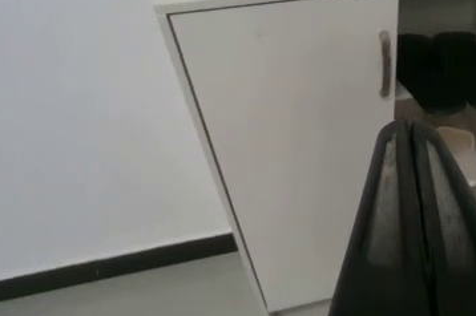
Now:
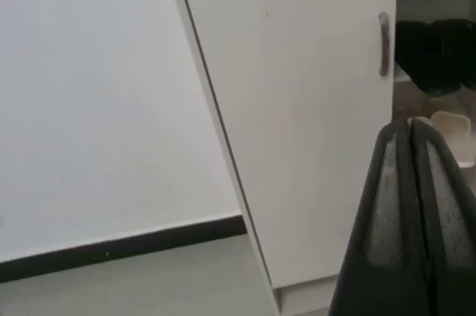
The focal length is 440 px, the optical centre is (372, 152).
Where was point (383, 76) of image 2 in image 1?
[384, 96]
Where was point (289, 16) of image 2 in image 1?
[282, 36]
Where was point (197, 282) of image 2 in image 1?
[191, 302]
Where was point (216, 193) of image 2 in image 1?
[206, 211]
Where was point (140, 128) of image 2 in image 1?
[129, 145]
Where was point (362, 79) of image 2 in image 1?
[361, 100]
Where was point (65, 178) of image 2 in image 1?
[52, 197]
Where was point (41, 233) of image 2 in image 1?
[28, 253]
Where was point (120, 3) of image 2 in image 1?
[106, 17]
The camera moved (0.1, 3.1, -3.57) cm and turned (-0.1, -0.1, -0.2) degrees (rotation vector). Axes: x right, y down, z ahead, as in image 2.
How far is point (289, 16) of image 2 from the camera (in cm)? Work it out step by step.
Same point in image 1: (282, 36)
Lens distortion: small
Corrected for the turn = (282, 36) rotated by (0.1, 0.1, 0.2) degrees = (283, 35)
Shift in y = 35 - 16 = 19 px
Pixels from centre = 35 - 152 = -117 px
Depth = (focal length * move down - pixels from centre * move ahead) / shift = (440 * 3.1 - (-117) * (-3.57)) / 19 = (1364 - 417.69) / 19 = 946.31 / 19 = 49.8 cm
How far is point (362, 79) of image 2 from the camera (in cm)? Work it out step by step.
Same point in image 1: (361, 100)
Lens distortion: small
Corrected for the turn = (361, 100) rotated by (0.1, 0.1, 0.2) degrees = (362, 99)
Shift in y = 99 - 79 = 20 px
Pixels from centre = 99 - 152 = -53 px
Depth = (focal length * move down - pixels from centre * move ahead) / shift = (440 * 3.1 - (-53) * (-3.57)) / 20 = (1364 - 189.21) / 20 = 1174.79 / 20 = 58.7 cm
